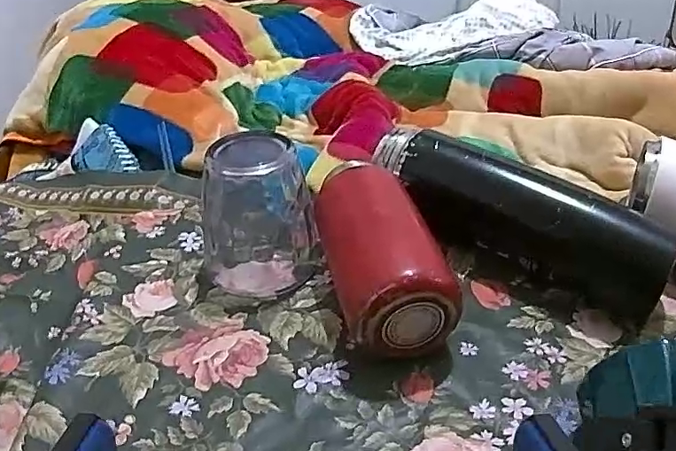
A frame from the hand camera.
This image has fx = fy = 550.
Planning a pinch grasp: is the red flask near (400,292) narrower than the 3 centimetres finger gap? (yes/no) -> No.
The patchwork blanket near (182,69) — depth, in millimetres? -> 708
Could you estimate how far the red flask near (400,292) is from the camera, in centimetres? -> 25.3
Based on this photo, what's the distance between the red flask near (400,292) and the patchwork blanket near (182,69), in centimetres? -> 58.5
